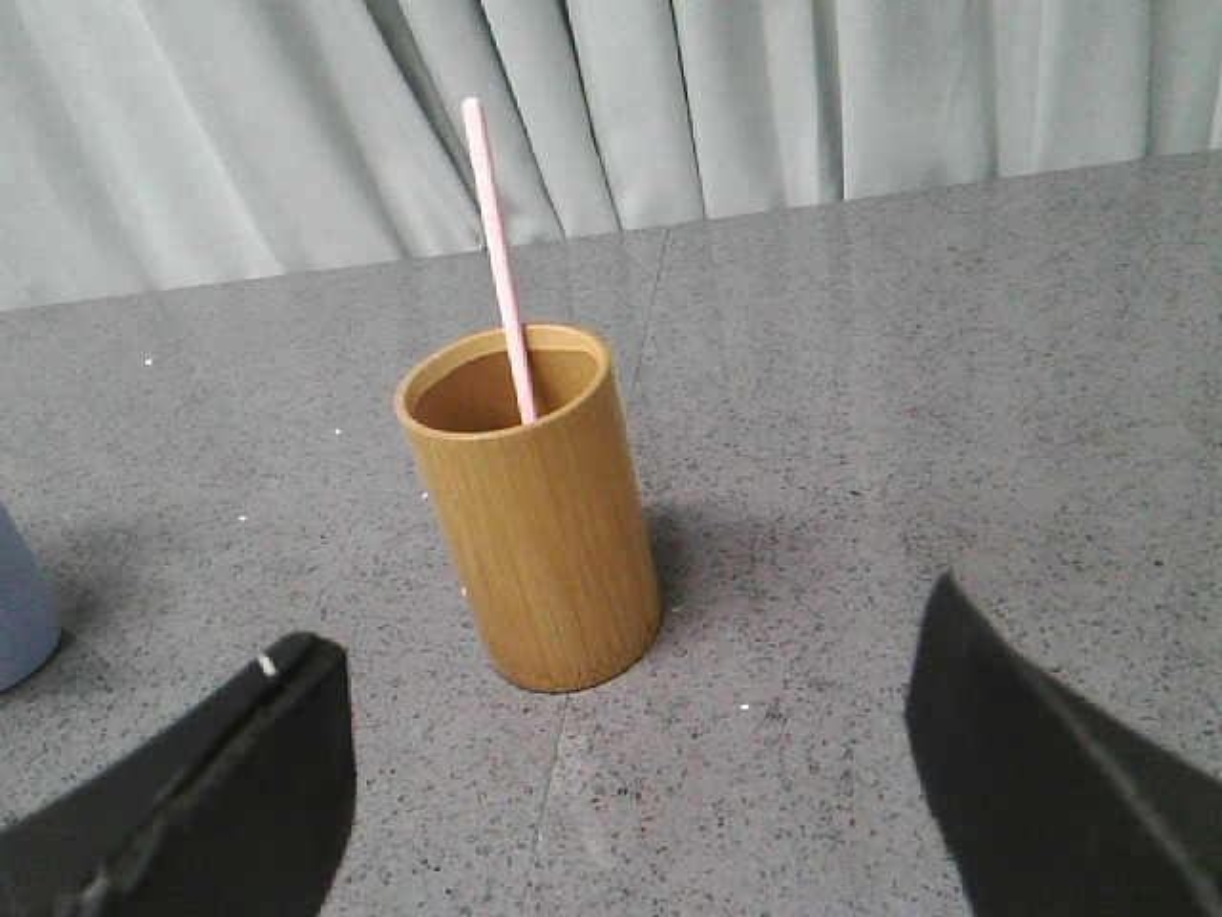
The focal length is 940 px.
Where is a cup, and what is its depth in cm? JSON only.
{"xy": [537, 501], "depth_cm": 33.0}
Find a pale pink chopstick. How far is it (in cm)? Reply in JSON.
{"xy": [472, 113], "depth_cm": 36.2}
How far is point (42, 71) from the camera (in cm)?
78.0
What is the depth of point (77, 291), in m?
0.897
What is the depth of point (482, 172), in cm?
36.2
